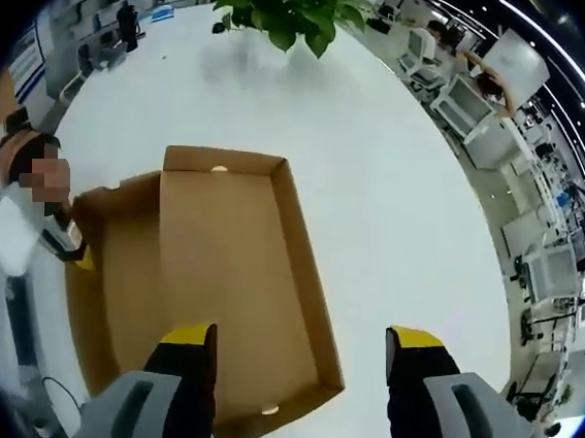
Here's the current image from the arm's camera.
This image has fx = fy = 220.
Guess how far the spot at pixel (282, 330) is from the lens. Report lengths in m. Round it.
The spot at pixel (282, 330) sits about 0.22 m away.
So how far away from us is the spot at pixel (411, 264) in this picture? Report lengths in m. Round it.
Looks like 0.34 m.
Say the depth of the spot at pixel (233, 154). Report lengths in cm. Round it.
The camera is 24 cm from the spot at pixel (233, 154).
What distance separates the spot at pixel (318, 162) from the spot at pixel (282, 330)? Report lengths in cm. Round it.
28 cm
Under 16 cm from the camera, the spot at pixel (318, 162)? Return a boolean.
false
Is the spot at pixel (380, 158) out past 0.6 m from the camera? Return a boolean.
false
